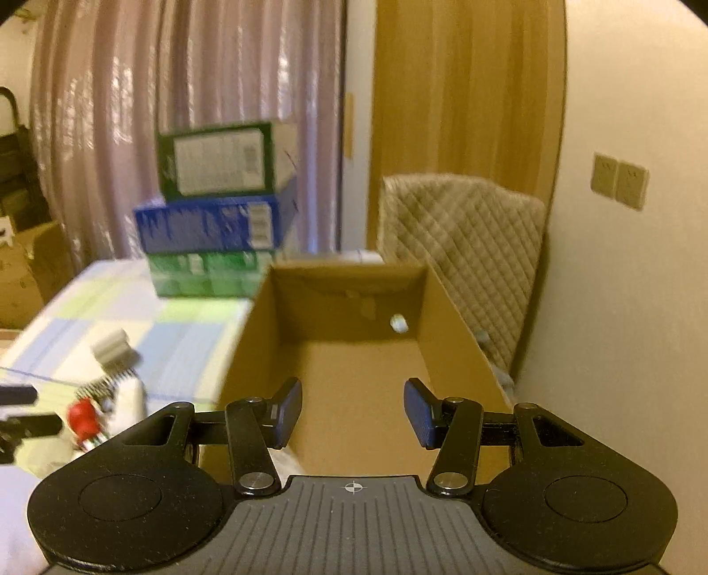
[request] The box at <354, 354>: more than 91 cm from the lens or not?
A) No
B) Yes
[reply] A)
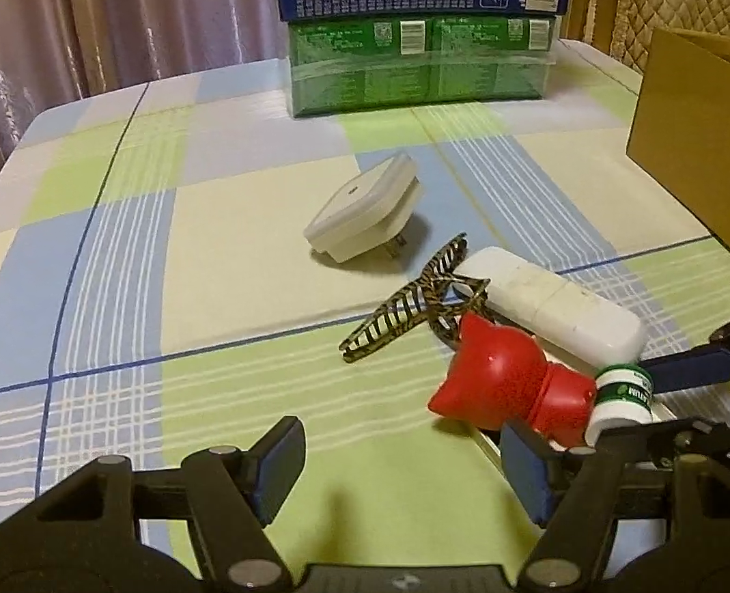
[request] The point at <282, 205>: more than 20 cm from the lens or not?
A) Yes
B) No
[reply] A)
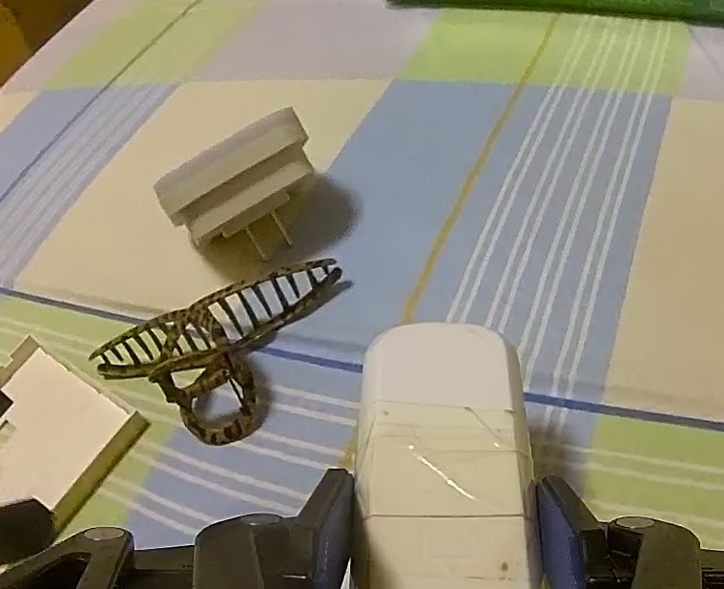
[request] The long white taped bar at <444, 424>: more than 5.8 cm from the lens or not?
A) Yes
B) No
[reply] A)
